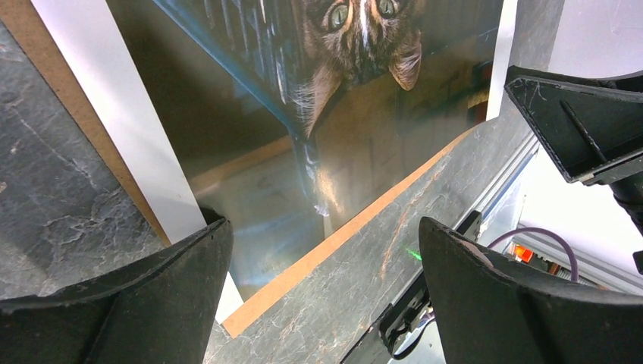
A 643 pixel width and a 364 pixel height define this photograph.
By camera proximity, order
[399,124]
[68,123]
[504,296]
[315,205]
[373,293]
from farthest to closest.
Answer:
1. [373,293]
2. [399,124]
3. [315,205]
4. [68,123]
5. [504,296]

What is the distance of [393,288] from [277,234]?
199 mm

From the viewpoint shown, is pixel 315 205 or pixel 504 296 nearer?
pixel 504 296

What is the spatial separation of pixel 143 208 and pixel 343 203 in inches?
4.71

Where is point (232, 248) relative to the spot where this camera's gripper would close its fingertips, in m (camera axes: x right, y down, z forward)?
(-0.042, 0.012, 0.004)

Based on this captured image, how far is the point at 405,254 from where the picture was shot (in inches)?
12.63

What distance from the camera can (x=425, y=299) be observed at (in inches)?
15.32

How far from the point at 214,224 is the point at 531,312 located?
0.109m

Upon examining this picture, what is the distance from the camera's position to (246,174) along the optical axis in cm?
14.9

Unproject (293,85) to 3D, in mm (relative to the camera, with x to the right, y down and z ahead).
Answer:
(-15, -44, 146)

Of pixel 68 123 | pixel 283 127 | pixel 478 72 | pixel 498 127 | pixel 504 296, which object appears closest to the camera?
pixel 504 296

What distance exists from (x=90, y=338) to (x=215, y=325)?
0.411 ft

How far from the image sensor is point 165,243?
135 mm

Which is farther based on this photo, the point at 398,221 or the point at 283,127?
the point at 398,221

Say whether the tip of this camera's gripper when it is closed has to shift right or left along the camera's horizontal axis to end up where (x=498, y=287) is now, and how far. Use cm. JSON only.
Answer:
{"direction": "right", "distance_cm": 4.3}

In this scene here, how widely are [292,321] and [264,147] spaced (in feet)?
0.451

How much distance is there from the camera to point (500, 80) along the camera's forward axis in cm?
30.5

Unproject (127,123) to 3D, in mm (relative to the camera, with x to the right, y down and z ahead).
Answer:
(-65, -20, 107)

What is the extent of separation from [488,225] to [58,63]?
0.528m

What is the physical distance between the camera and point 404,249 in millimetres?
316

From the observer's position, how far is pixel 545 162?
55.2 cm

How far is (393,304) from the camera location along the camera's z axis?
356 mm

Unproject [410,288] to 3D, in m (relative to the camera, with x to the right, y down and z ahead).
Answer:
(0.095, 0.120, 0.371)

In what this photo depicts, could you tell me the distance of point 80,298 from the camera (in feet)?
0.210

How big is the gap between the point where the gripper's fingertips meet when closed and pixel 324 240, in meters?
0.067

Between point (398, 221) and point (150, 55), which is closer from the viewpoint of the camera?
point (150, 55)

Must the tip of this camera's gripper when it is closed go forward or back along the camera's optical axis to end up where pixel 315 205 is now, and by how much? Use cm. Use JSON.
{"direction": "forward", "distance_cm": 4.3}
